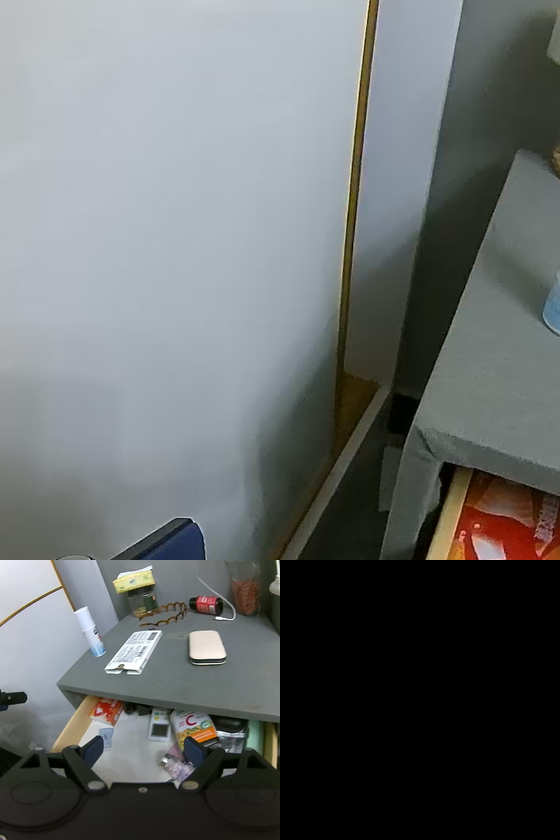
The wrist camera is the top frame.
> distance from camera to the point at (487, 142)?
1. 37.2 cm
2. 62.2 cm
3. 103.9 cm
2.
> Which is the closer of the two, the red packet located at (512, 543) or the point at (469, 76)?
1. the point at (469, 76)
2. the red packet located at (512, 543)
2.
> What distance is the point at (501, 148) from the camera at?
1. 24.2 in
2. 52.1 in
1.
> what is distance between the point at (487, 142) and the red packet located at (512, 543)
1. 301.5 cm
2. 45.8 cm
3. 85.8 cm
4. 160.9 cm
2.
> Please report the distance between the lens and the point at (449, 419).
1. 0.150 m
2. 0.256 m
2.
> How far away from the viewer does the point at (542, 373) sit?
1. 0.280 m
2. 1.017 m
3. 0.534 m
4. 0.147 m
1.
